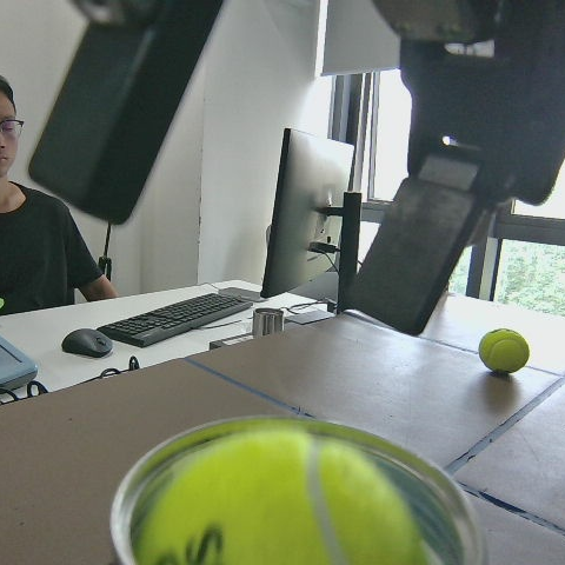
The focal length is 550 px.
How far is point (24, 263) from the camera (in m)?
1.443
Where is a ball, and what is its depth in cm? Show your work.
Pixel: (504, 347)
Edges: (503, 328), (503, 372)
Apparent span = 372 - 328 = 44 px
Actual span: about 6.2 cm
Depth = focal length * actual span / apparent span = 550 * 6.2 / 44 = 77.5 cm
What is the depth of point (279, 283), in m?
1.064
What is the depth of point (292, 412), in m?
0.643
